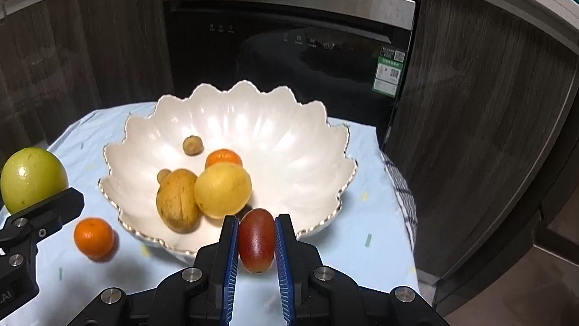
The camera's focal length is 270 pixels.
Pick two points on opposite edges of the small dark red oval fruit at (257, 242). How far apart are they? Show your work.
True size ≈ 2.8 cm
Endpoints: (257, 208), (257, 273)
Size in the image = 273 − 208 = 65 px
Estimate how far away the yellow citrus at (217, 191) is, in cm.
27.0
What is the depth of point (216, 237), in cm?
26.5
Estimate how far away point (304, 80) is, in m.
0.511
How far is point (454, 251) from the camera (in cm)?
49.6
